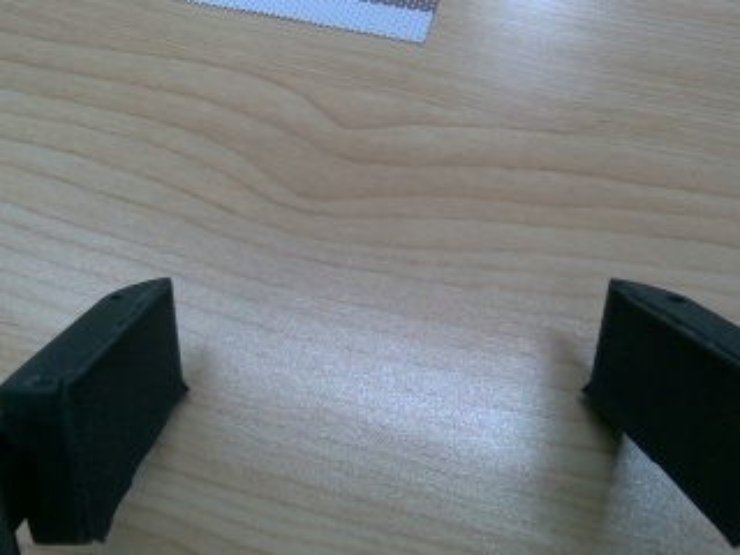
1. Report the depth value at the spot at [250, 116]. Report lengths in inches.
5.3 in
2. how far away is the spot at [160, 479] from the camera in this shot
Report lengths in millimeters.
94 mm
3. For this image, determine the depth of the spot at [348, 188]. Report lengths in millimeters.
126 mm
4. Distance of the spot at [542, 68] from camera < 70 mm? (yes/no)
no
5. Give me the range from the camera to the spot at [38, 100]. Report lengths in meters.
0.134 m
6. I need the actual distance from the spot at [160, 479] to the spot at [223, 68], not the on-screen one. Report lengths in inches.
4.4 in
